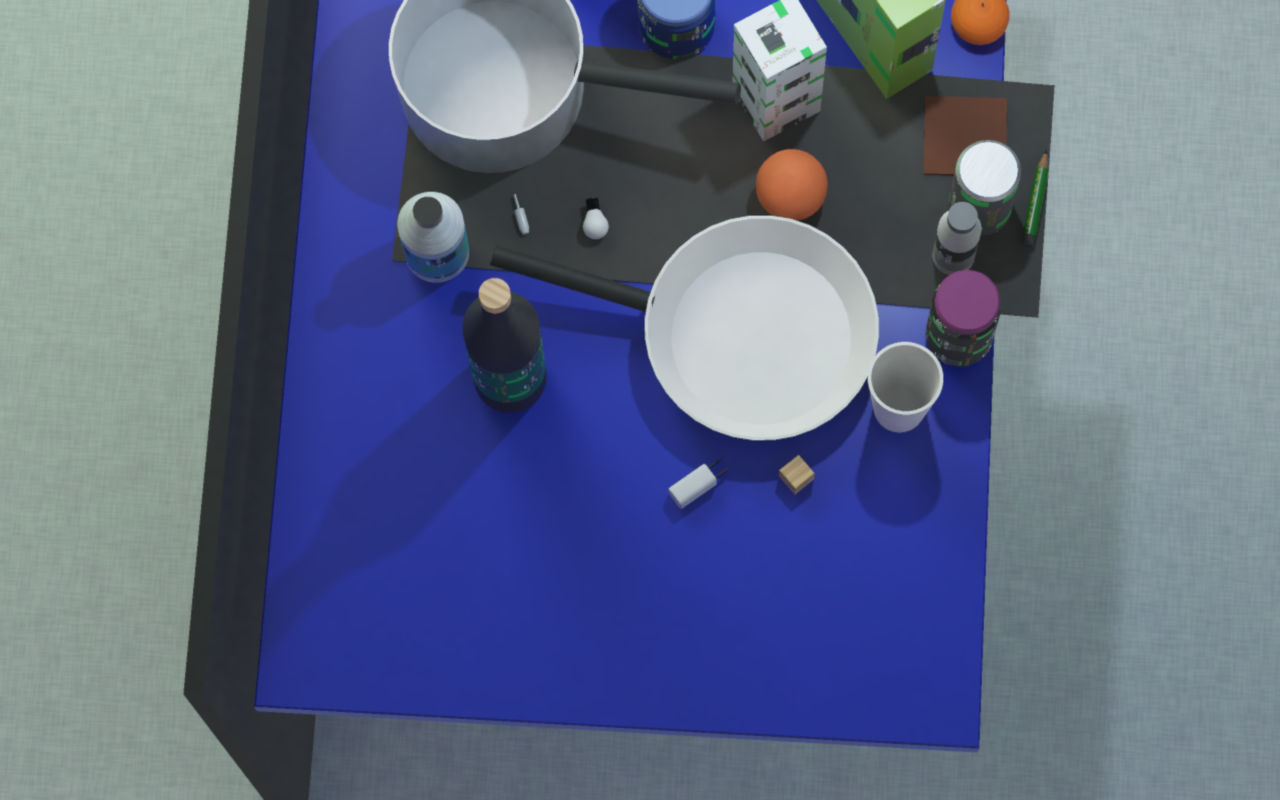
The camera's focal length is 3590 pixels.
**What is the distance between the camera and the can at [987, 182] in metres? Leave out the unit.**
3.63

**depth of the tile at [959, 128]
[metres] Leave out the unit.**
3.78

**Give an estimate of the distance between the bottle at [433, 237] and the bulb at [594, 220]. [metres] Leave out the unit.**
0.19

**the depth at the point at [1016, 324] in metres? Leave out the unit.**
4.61

